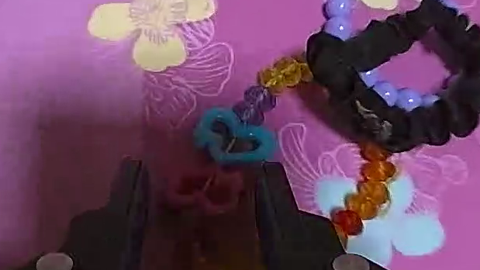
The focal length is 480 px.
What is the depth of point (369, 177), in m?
0.134
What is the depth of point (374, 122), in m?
0.128
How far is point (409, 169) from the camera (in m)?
0.141
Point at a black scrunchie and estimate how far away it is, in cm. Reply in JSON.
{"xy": [336, 63], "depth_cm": 12.9}
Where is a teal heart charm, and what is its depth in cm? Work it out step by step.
Position in the image: (225, 136)
Endpoints: (221, 165), (244, 123)
Apparent span = sqrt((244 - 221)^2 + (165 - 123)^2) = 48 px
Real span: about 1.4 cm
Distance from the camera = focal length * real span / apparent span = 480 * 1.4 / 48 = 14.0 cm
